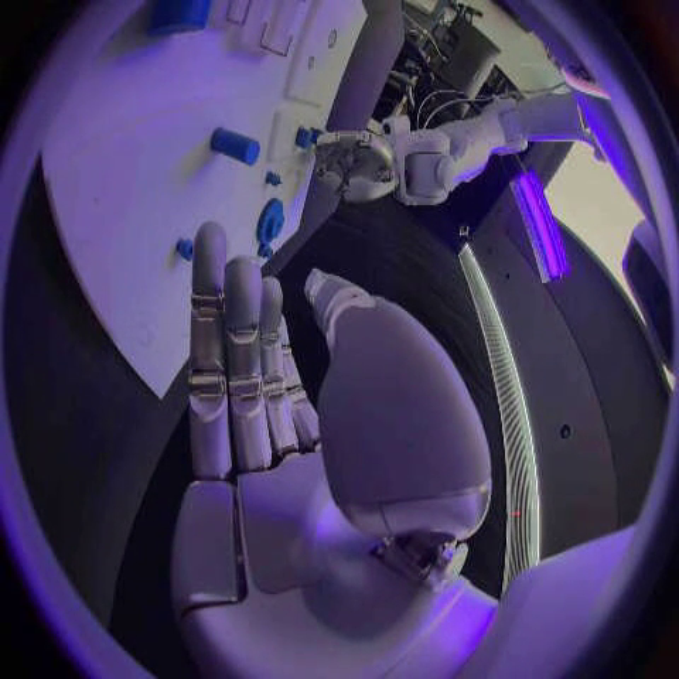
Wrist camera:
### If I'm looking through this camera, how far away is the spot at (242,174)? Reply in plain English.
The depth of the spot at (242,174) is 15.5 cm.

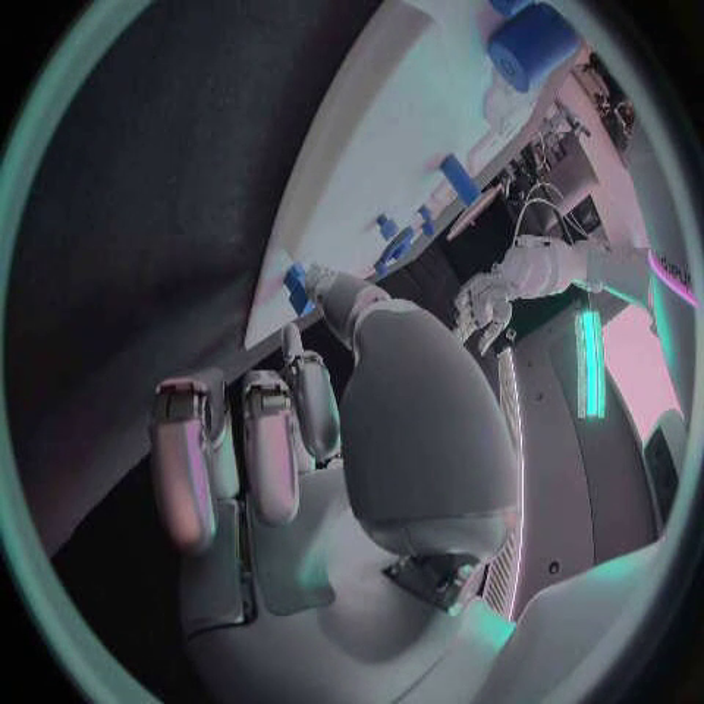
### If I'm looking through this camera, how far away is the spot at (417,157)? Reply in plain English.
The depth of the spot at (417,157) is 9.3 cm.

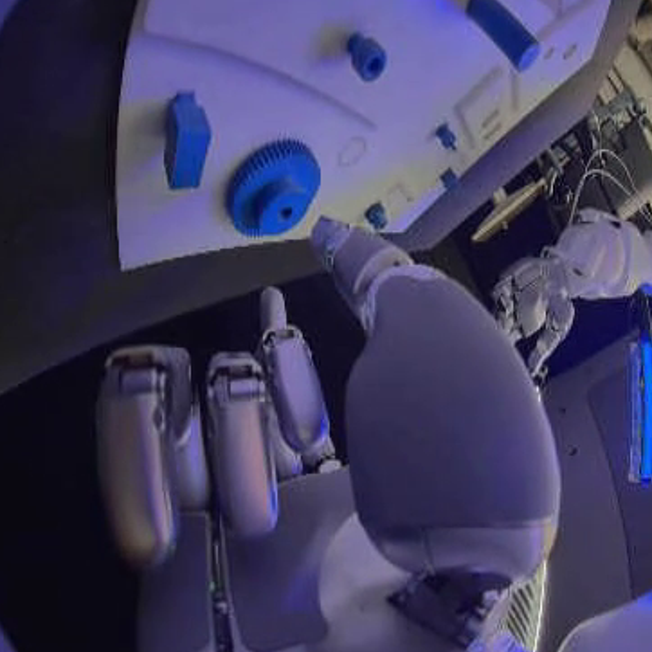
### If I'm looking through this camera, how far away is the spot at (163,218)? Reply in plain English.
The depth of the spot at (163,218) is 11.3 cm.

